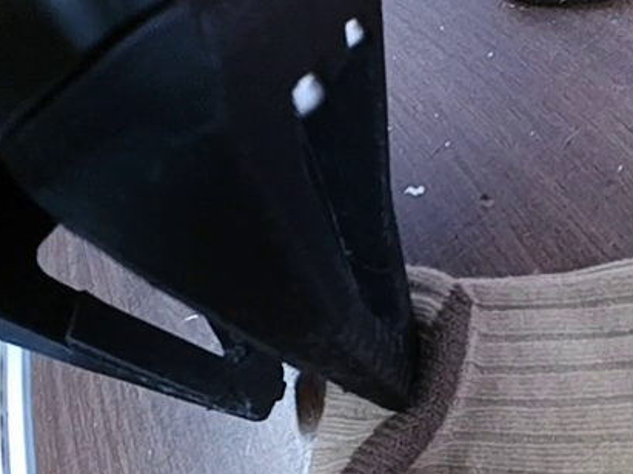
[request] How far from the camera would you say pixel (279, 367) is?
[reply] Close to 114 mm.
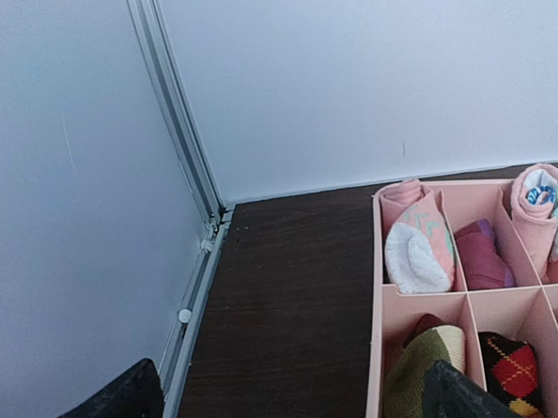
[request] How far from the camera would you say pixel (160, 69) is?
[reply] Close to 393 mm.
